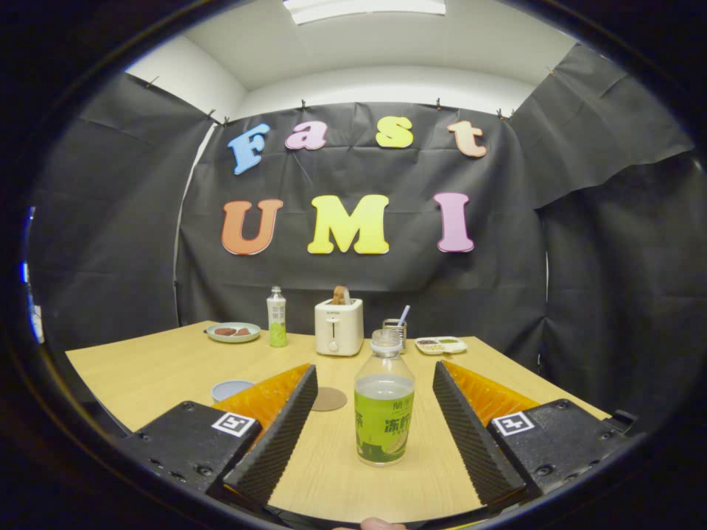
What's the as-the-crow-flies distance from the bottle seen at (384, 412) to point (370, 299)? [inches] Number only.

30.3

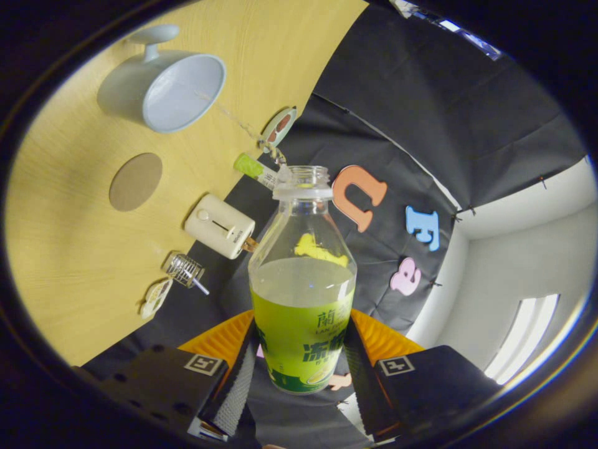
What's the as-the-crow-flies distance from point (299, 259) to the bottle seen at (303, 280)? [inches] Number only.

0.5

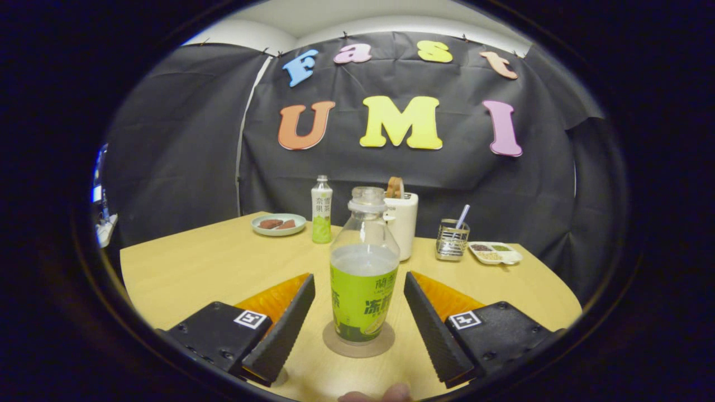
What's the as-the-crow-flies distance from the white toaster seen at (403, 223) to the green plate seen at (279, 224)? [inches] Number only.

19.3

